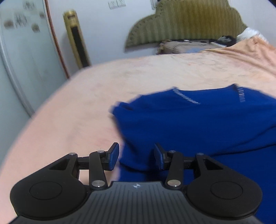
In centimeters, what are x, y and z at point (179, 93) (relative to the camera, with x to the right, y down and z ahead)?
(10.0, -5.1, 29.4)

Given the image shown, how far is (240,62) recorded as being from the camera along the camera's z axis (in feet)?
1.407

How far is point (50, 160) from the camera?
7.81 inches

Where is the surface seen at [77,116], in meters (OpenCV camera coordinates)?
(-0.151, 0.002, 0.301)

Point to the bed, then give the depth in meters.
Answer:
(72, 103), 0.361 meters

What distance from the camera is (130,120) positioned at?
0.226 metres

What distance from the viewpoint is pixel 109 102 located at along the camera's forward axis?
0.323 metres

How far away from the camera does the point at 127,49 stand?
4.203 ft

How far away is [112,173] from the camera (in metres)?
0.171

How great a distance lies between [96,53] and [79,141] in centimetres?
130.8

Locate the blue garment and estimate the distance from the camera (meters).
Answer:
(198,124), 0.200 meters

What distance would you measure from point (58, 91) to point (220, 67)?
0.676 m

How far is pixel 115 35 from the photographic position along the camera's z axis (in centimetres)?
117.3

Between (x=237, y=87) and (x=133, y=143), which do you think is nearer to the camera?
(x=133, y=143)

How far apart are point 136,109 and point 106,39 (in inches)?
49.66

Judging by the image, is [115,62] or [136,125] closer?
[136,125]

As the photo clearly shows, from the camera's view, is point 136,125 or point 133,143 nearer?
point 133,143

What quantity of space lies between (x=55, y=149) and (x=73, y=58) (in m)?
1.358

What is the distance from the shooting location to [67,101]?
14.79 inches
